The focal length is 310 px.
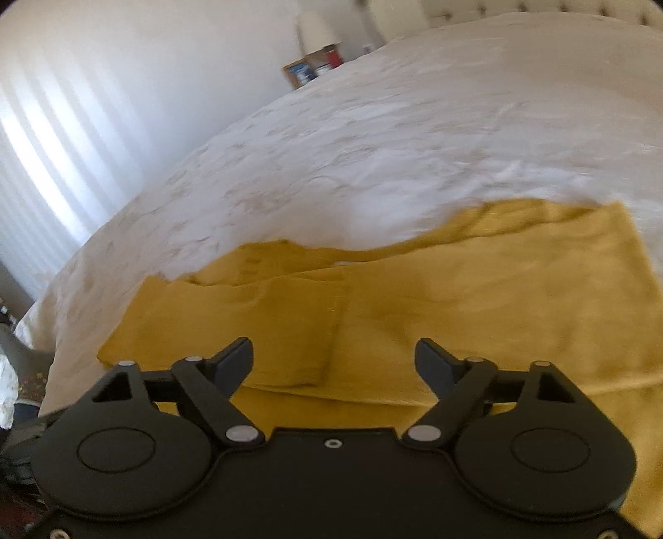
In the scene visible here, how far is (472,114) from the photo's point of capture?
343mm

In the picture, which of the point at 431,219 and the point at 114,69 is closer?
the point at 431,219

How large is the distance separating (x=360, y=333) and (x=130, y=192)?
134.9 cm

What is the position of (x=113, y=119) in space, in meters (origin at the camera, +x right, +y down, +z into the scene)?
(-0.952, -0.669, 0.907)

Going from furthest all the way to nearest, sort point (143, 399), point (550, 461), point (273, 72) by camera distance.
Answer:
point (273, 72) → point (143, 399) → point (550, 461)

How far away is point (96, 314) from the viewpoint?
0.353 meters

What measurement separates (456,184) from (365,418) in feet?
0.685

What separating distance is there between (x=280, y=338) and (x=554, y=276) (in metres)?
0.181

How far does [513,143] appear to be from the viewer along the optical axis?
0.268 meters

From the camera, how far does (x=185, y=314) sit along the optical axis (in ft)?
0.843

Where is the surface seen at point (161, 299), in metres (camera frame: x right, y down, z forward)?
(-0.187, 0.023, 0.286)

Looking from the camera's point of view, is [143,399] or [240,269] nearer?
[143,399]

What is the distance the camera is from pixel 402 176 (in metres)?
0.289

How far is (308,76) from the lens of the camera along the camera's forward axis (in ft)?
4.212

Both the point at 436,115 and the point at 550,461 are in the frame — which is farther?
the point at 436,115

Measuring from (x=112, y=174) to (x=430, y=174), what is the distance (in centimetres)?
132.8

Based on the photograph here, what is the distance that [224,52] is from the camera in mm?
1070

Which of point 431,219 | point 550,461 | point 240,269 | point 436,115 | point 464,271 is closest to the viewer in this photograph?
point 550,461

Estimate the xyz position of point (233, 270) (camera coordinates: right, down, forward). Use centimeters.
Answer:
(-10.2, -0.7, 28.4)

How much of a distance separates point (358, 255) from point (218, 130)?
1321 millimetres

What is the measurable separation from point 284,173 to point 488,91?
0.352 m

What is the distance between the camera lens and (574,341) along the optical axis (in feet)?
0.407

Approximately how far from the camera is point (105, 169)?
97.2cm
